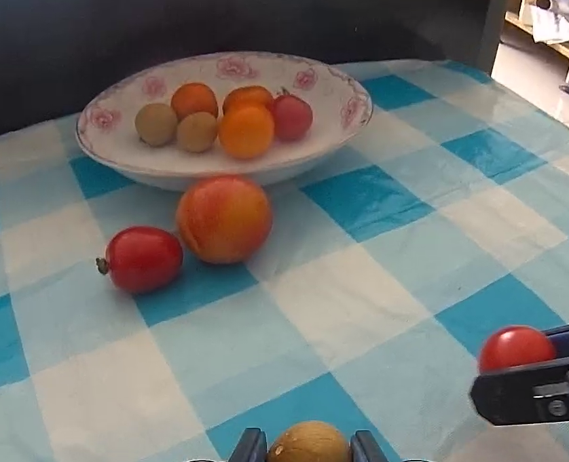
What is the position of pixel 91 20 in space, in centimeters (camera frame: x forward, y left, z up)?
(33.5, 14.1, 16.1)

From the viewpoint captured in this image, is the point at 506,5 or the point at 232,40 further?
the point at 506,5

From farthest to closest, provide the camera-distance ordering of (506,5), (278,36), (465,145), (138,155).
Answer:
(506,5)
(278,36)
(465,145)
(138,155)

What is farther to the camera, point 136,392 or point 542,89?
point 542,89

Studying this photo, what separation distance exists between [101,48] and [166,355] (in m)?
0.260

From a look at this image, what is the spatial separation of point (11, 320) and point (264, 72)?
260 mm

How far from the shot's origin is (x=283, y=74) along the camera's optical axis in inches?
14.87

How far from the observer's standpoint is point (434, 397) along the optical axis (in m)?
0.188

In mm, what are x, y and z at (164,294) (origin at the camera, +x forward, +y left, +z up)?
(230, 56, -28)

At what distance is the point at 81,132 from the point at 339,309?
0.190m

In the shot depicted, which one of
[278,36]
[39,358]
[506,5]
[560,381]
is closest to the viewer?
[560,381]

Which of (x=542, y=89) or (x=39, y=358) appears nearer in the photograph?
(x=39, y=358)

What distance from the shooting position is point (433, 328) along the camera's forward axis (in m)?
0.216

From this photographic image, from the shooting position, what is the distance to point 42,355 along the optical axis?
19.9cm

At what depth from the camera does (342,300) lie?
0.750ft

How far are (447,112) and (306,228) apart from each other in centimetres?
18.7

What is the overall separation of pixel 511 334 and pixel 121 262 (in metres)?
0.162

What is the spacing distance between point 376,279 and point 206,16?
0.840 feet

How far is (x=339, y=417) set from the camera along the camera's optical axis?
18.2cm

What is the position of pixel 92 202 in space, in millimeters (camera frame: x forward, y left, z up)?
(287, 113, 20)

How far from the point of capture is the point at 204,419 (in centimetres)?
17.9

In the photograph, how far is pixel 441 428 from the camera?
6.98 inches

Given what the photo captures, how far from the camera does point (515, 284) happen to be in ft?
0.777
